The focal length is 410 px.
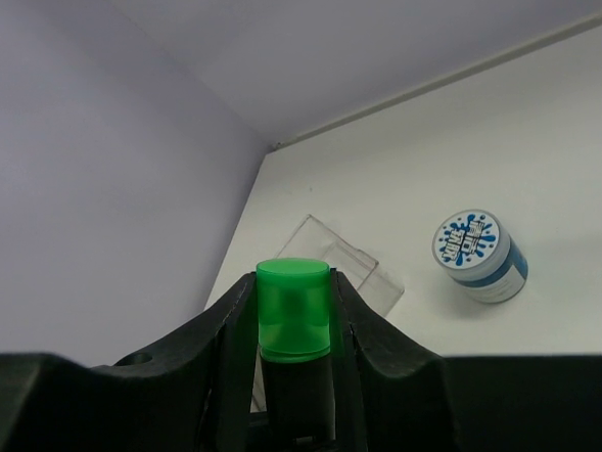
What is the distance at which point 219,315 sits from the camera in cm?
10.2

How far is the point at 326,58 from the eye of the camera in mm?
668

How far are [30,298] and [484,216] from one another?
0.58m

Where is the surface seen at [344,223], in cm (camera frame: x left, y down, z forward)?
(-6.3, -0.4, 58.3)

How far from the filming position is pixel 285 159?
808 millimetres

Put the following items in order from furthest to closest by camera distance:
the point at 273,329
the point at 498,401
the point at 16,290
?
the point at 16,290, the point at 273,329, the point at 498,401

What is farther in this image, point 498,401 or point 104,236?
point 104,236

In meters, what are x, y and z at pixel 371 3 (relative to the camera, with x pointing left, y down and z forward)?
(-0.099, -0.312, 0.565)

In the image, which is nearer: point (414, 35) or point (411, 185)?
point (411, 185)

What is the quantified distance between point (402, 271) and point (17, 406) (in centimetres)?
46.0

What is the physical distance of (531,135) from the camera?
0.45 meters

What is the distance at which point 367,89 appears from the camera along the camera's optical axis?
2.300ft

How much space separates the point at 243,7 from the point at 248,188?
0.35 metres

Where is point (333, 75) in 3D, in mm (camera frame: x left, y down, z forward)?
(-56, -258, 694)

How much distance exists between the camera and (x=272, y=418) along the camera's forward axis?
156 millimetres

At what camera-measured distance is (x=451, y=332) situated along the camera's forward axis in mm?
388

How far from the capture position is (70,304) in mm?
590

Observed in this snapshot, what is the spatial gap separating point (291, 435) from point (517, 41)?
59.8 cm

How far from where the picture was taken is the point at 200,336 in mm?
88

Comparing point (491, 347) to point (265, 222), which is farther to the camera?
point (265, 222)

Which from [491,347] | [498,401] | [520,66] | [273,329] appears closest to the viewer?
[498,401]

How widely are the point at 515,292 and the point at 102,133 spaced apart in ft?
2.06

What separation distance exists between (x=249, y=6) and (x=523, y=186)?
0.48 metres
